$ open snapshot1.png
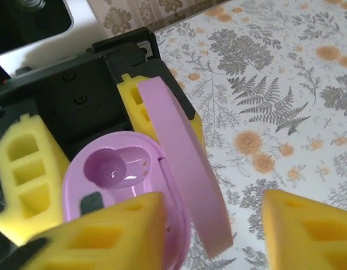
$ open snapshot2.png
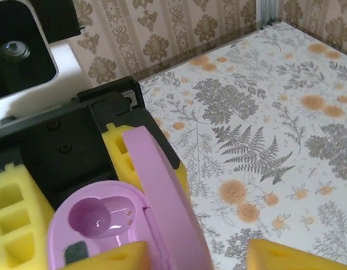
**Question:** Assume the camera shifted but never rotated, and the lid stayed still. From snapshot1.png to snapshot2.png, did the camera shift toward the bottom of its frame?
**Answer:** no

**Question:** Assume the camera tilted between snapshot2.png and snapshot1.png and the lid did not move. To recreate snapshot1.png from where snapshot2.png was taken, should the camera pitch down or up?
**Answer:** down

